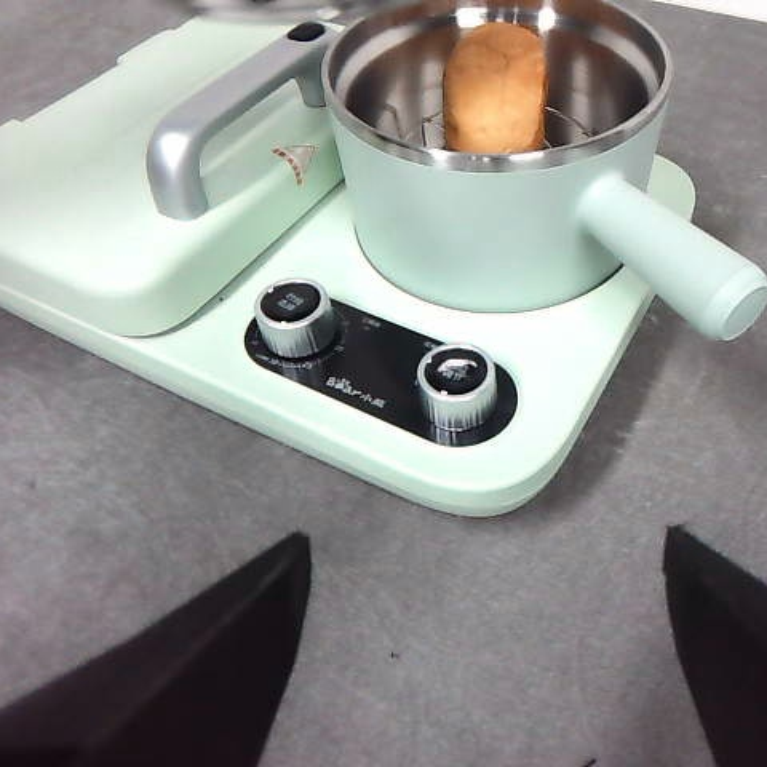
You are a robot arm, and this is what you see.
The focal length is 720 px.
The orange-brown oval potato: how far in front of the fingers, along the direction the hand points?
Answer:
Measured along the approach axis, the fingertips are short of the orange-brown oval potato by 24.3 centimetres.
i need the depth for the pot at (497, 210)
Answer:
The estimated depth of the pot from the camera is 30.1 centimetres.
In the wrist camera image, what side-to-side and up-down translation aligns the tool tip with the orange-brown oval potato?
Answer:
Relative to where the gripper currently aims, the orange-brown oval potato lies 0.3 centimetres to the right and 7.7 centimetres up.
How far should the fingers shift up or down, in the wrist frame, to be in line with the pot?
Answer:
Looking through the wrist camera, the vertical separation between the gripper's forward line and the pot is 3.0 centimetres up.
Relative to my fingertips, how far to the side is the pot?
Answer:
The lateral shift required before the jaws line up with the pot is 0.5 centimetres to the right.
